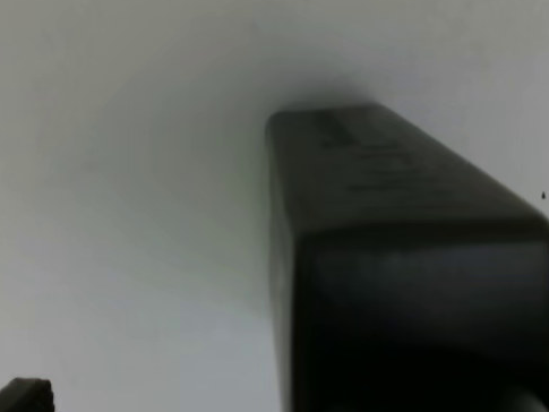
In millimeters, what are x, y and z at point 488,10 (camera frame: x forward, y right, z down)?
(179, 54, -49)

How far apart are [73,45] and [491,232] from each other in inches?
4.79

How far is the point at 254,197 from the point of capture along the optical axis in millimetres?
187

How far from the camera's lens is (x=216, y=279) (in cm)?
19.3

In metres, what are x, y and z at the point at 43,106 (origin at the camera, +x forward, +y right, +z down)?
(0.176, -0.059, -0.025)

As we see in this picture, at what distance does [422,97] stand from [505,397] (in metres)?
0.111

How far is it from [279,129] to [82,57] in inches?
2.11

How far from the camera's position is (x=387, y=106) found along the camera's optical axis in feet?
0.601

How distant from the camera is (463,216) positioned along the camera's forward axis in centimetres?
9.2

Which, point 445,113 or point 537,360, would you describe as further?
point 445,113

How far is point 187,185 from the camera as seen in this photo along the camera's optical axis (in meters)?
0.185

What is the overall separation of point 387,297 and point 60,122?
0.117 metres

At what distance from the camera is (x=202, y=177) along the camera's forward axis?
0.605 feet

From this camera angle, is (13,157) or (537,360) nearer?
(537,360)

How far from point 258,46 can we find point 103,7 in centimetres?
3.9

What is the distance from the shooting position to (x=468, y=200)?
97 mm

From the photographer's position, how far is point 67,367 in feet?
0.650

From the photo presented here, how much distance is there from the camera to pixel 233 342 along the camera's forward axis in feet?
0.655

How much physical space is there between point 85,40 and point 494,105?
0.107 meters

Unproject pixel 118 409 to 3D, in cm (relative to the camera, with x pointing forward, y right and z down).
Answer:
(20.3, -4.7, 6.1)

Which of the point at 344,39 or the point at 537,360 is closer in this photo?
the point at 537,360
